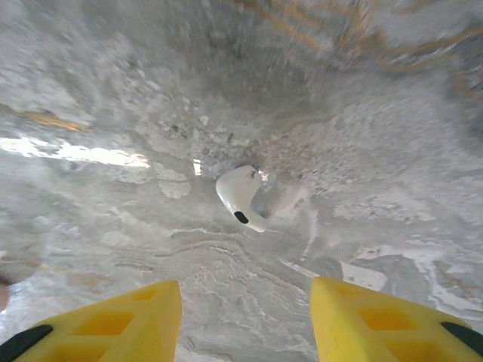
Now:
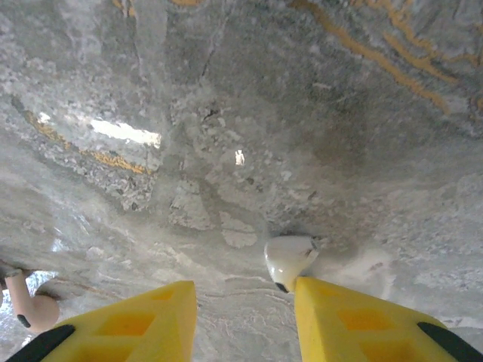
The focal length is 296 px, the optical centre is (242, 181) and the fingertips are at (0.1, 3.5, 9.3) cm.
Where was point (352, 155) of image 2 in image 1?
[255, 95]
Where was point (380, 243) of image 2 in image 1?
[297, 179]
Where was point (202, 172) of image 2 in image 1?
[132, 124]
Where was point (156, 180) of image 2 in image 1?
[91, 136]
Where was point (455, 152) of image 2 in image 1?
[334, 86]
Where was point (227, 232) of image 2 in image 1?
[163, 183]
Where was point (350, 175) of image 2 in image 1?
[257, 114]
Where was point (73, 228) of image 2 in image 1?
[16, 198]
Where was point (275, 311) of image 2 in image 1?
[222, 265]
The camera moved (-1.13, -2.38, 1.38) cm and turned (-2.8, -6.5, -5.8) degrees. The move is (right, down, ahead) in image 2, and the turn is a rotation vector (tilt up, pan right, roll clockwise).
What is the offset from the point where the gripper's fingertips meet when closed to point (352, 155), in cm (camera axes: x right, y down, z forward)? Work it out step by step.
In image 1: (255, 95)
Lens distortion: small
Corrected for the turn = (255, 95) rotated by (2.8, 6.5, 5.8) degrees = (299, 81)
Disparity in y = 81 - 155 = -74 px
Pixels from centre = 81 - 181 = -100 px
Depth = (focal length * move down - pixels from centre * move ahead) / disparity = (296 * (-2.38) - (-100) * 1.38) / (-74) = (-704.48 - (-138)) / (-74) = -566.48 / (-74) = 7.7 cm
Right of the camera = (x - centre x) * depth / focal length = (352 - 242) * 7.7 / 296 = 2.9 cm
Down from the camera = (y - centre y) * depth / focal length = (155 - 181) * 7.7 / 296 = -0.7 cm
Offset = (right, down, depth) - fingertips = (2.9, -0.7, 7.7) - (0.1, 3.5, 9.3) = (2.8, -4.2, -1.6) cm
Between the fingers? no
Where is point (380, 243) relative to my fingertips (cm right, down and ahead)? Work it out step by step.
In image 1: (297, 179)
Lens distortion: small
Corrected for the turn = (297, 179) rotated by (2.8, 6.5, 5.8) degrees = (333, 172)
Disparity in y = 172 - 243 = -71 px
Pixels from centre = 172 - 181 = -9 px
Depth = (focal length * move down - pixels from centre * move ahead) / disparity = (296 * (-2.38) - (-9) * 1.38) / (-71) = (-704.48 - (-12.42)) / (-71) = -692.06 / (-71) = 9.7 cm
Right of the camera = (x - centre x) * depth / focal length = (380 - 242) * 9.7 / 296 = 4.5 cm
Down from the camera = (y - centre y) * depth / focal length = (243 - 181) * 9.7 / 296 = 2.0 cm
Offset = (right, down, depth) - fingertips = (4.5, 2.0, 9.7) - (0.1, 3.5, 9.3) = (4.4, -1.5, 0.4) cm
Between the fingers? maybe
